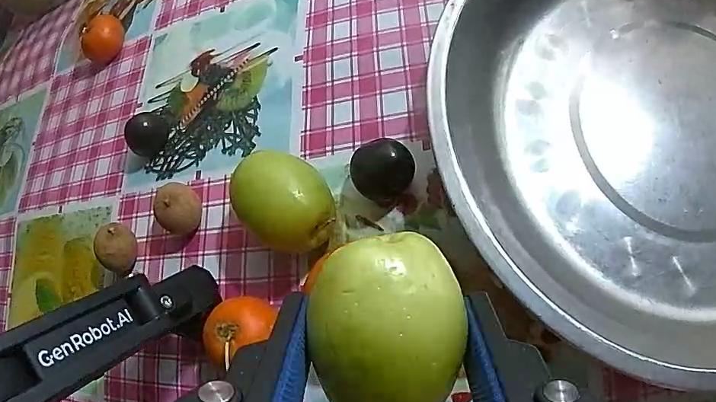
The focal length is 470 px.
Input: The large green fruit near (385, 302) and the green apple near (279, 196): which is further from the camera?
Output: green apple
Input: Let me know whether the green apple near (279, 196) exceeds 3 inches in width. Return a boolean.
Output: false
